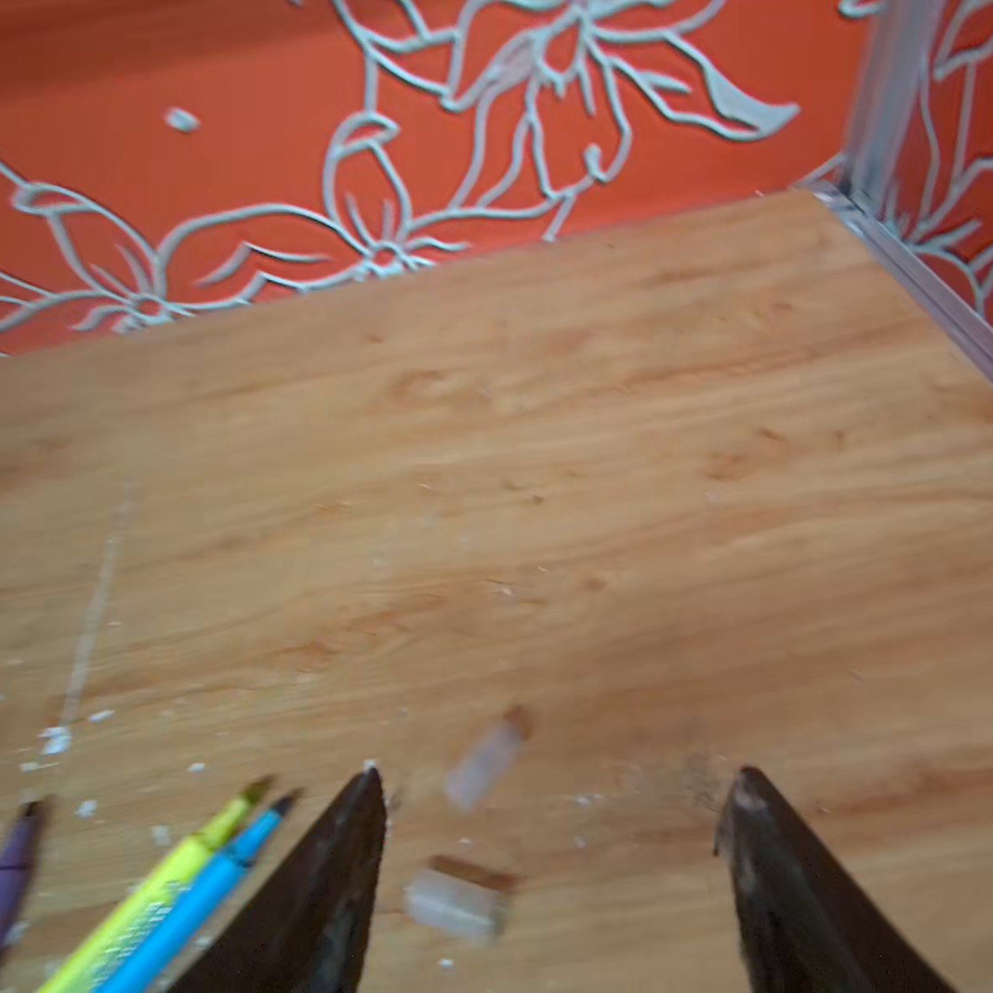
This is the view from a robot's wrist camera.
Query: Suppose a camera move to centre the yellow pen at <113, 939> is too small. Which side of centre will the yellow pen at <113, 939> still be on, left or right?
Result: Left.
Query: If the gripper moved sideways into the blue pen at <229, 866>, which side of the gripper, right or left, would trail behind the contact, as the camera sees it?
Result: Right.
